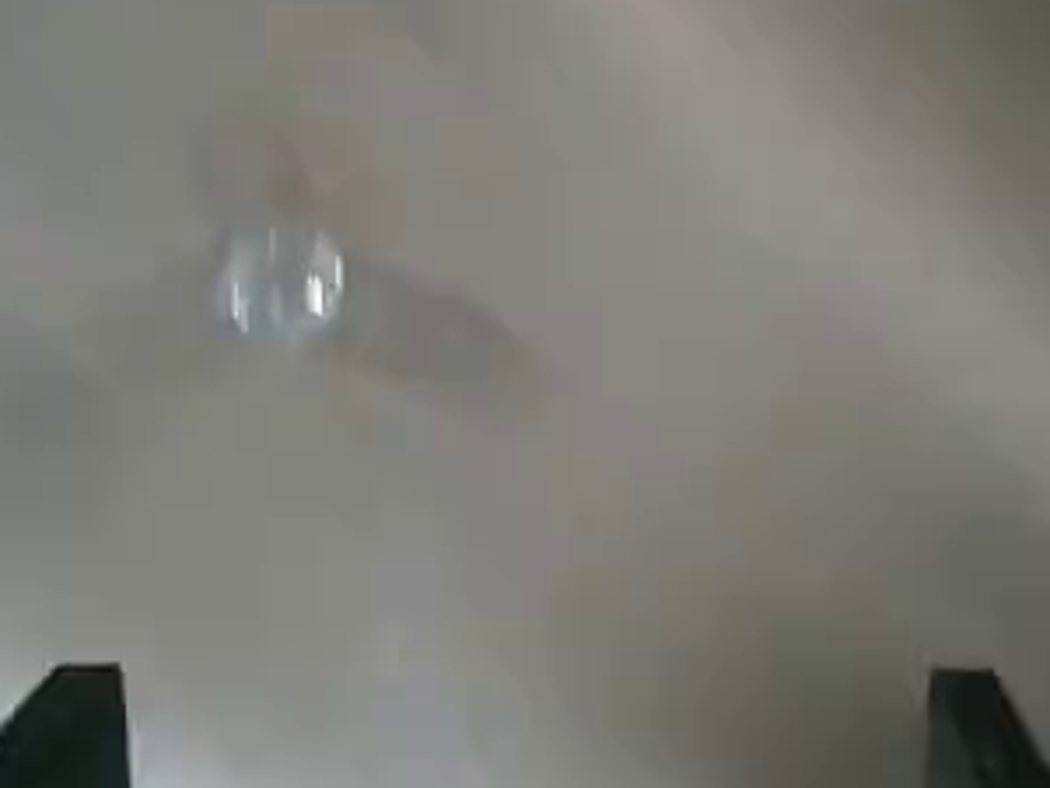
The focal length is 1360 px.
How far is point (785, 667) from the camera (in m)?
0.40
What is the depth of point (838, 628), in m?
0.40
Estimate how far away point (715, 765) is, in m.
0.39
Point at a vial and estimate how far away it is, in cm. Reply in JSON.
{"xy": [278, 288], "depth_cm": 36.1}
